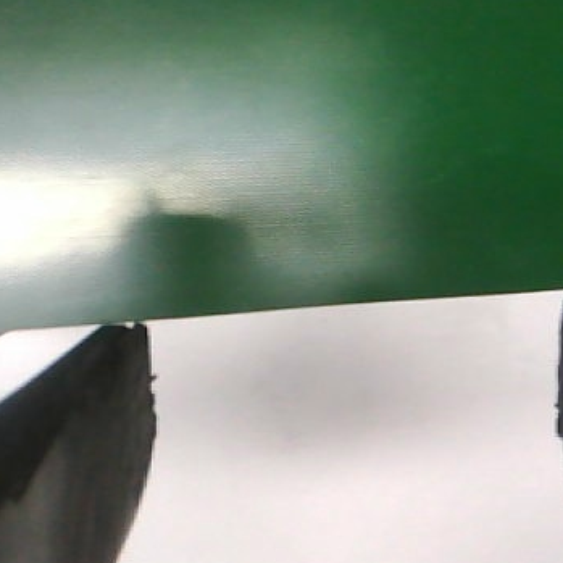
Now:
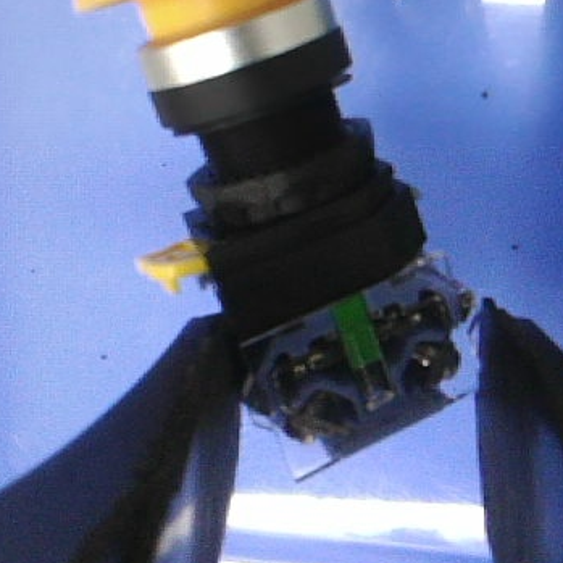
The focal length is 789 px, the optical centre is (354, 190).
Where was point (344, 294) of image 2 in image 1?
out of view
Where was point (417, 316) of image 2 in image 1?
out of view
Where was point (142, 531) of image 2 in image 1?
on the gripper
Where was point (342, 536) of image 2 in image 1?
out of view
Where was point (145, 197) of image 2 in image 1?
out of view
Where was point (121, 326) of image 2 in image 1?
out of view
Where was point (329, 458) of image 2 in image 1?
out of view
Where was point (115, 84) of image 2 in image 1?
out of view
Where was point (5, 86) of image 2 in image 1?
out of view
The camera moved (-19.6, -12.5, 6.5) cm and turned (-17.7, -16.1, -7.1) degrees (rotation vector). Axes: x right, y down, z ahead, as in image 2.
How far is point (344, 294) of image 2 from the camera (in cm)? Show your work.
Same point in image 1: out of view, so can't triangulate
Depth ≈ 11.6 cm
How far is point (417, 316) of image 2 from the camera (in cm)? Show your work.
Same point in image 1: out of view, so can't triangulate
Depth ≈ 12.6 cm
